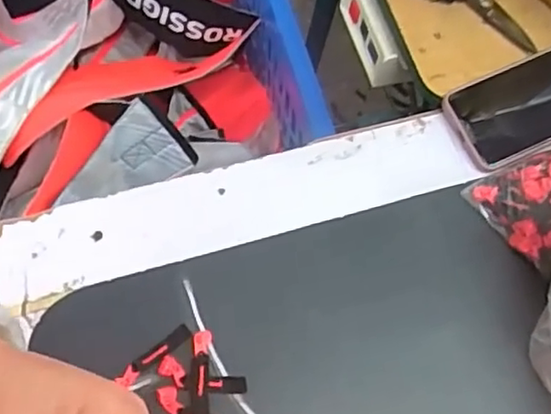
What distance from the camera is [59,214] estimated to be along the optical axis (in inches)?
20.21

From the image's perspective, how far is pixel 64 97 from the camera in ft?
2.590

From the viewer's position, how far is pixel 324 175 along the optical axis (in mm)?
537

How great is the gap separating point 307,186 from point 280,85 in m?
0.396

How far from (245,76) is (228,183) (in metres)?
0.570

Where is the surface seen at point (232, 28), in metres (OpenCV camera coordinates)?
(-0.061, -0.254, 0.916)

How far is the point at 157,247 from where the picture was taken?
1.665 feet

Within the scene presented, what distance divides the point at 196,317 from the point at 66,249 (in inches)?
4.59

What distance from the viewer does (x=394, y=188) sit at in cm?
53.4

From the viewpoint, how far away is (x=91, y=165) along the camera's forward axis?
0.757 meters

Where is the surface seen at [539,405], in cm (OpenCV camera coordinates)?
(19.1, 14.3, 47.6)

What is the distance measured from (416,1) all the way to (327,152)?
18.1 cm

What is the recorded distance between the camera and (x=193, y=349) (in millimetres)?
470

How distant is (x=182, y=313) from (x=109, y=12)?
678 mm

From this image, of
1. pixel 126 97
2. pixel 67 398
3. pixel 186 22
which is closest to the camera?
pixel 67 398

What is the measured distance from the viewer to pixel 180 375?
18.42 inches

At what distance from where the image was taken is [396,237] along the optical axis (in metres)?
0.523

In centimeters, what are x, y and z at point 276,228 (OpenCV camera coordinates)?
(0.1, 1.7, 52.0)

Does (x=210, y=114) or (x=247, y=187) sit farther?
(x=210, y=114)

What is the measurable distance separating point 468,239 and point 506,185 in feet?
0.172

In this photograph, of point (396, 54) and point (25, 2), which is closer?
point (396, 54)

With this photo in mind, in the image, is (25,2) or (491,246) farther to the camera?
(25,2)

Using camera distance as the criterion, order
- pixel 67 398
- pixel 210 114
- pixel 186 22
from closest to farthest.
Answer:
1. pixel 67 398
2. pixel 186 22
3. pixel 210 114
